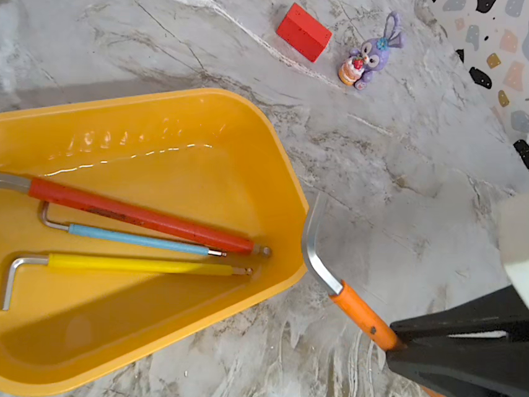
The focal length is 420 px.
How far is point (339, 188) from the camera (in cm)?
44.7
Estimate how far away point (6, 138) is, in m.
0.273
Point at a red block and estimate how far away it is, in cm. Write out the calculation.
Location: (298, 30)
Opposite edges: (284, 16), (324, 49)
Size in pixels = sqrt((324 - 284)^2 + (49 - 16)^2) = 52 px
Real size: about 5.7 cm
Depth = focal length * real size / size in pixels = 420 * 5.7 / 52 = 46.0 cm
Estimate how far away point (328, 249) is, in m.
0.409
